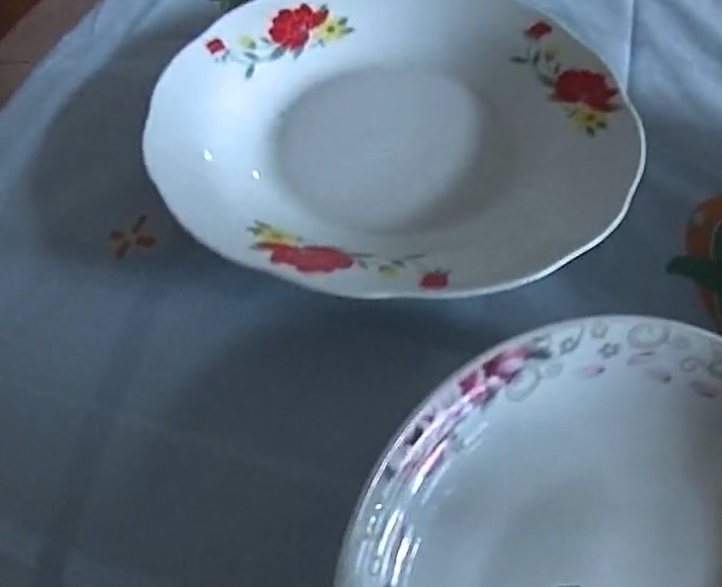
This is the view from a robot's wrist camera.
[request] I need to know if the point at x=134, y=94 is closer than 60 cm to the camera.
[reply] Yes
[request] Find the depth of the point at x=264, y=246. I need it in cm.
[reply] About 18.0 cm.
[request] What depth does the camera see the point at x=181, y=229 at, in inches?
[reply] About 8.5 in from the camera.
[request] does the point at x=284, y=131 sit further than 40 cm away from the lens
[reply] No
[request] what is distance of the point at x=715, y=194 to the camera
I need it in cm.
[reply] Maybe 23.2 cm.
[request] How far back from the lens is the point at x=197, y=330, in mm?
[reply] I'd estimate 196 mm.
